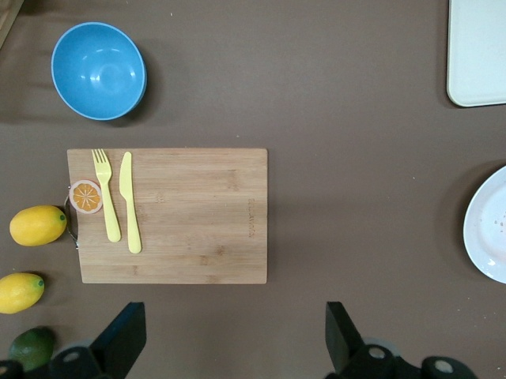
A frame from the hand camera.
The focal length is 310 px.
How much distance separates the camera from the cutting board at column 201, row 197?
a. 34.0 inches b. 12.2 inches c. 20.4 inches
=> c
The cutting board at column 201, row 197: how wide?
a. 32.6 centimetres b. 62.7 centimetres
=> a
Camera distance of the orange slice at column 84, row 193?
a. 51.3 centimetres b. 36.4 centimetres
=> a
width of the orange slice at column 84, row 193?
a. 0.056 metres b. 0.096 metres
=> a
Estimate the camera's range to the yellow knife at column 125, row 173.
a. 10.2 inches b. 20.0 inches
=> b
